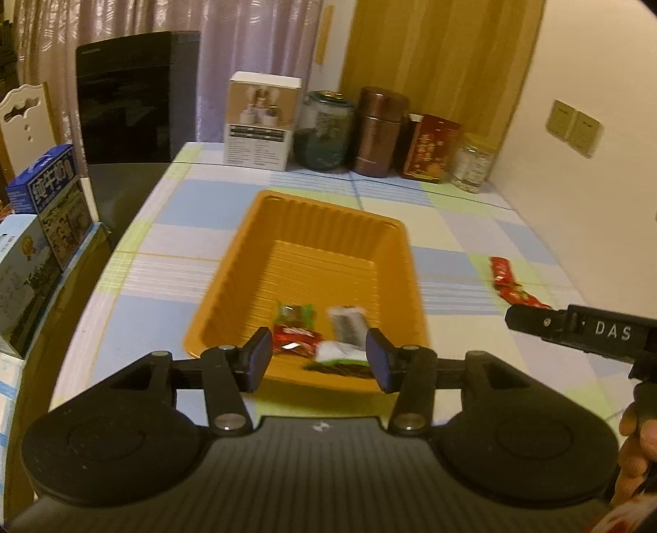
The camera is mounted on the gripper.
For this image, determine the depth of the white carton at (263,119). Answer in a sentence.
From the look of it, the white carton at (263,119) is 536 mm from the camera.

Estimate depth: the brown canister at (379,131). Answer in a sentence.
The depth of the brown canister at (379,131) is 608 mm.

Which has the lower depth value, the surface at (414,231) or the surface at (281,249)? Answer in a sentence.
Depth-wise, of the surface at (414,231) and the surface at (281,249), the nearer is the surface at (281,249).

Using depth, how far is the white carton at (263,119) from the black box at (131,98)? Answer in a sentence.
The real-world distance between the white carton at (263,119) and the black box at (131,98) is approximately 424 mm.

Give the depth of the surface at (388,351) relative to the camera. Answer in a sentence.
In camera coordinates, the surface at (388,351) has a depth of 105 mm.

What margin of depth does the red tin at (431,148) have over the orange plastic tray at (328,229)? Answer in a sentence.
Taking the orange plastic tray at (328,229) as the reference, the red tin at (431,148) is farther away by 214 mm.

